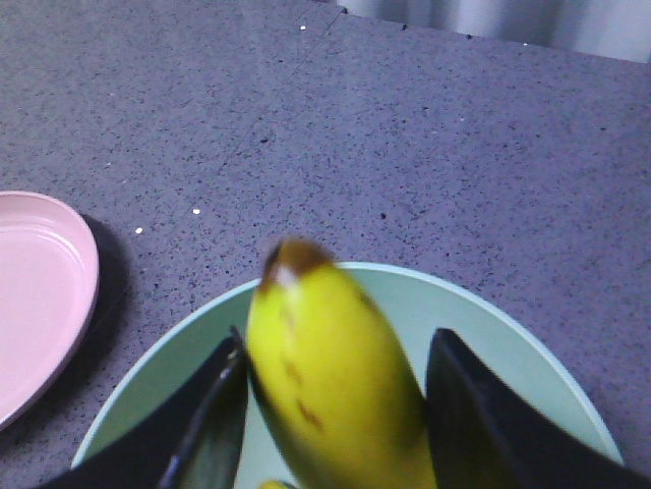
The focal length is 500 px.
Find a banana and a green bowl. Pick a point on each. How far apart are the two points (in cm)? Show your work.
Banana: at (342, 402), depth ≈ 9.5 cm
Green bowl: at (421, 303), depth ≈ 21.7 cm
Offset in the image plane ≈ 3.8 cm
Depth offset = 21.7 - 9.5 = 12.2 cm
Straight-line distance = √(offset in the image plane² + depth offset²) = √(3.8² + 12.2²) = 12.8 cm
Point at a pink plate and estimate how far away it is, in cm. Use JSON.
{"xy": [48, 250], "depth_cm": 35.6}
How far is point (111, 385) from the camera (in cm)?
30.0
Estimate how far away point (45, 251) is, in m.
0.356
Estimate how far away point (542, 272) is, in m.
0.315
